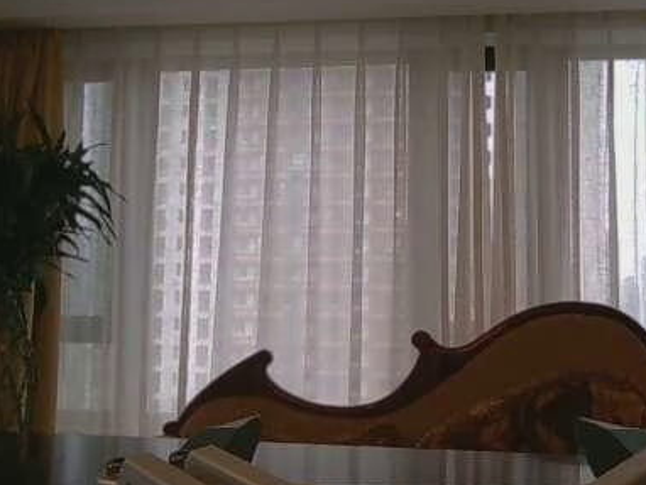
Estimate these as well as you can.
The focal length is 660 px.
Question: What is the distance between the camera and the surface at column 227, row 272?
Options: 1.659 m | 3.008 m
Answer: 3.008 m

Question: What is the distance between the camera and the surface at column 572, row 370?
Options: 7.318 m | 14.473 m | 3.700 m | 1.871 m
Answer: 1.871 m

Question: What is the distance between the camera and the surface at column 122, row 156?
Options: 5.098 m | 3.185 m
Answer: 3.185 m

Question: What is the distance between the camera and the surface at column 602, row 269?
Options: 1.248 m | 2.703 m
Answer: 2.703 m

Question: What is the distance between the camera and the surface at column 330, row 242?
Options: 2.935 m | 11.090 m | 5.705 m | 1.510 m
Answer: 2.935 m

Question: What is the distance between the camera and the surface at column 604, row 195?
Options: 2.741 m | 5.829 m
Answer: 2.741 m

